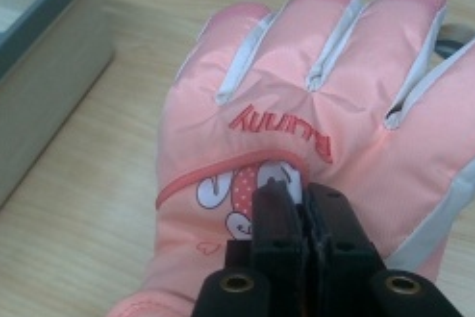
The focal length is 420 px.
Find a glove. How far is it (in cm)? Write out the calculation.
Location: (308, 100)
Opposite edges: (161, 127), (458, 211)
Size in the image = √((458 − 161)² + (211 − 127)²) = 309 px
Real size ≈ 9.7 cm
Depth = focal length × real size ÷ size in the image = 420 × 9.7 ÷ 309 = 13.2 cm
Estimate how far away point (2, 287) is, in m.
0.250
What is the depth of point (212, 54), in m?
0.143
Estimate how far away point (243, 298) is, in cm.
6.7
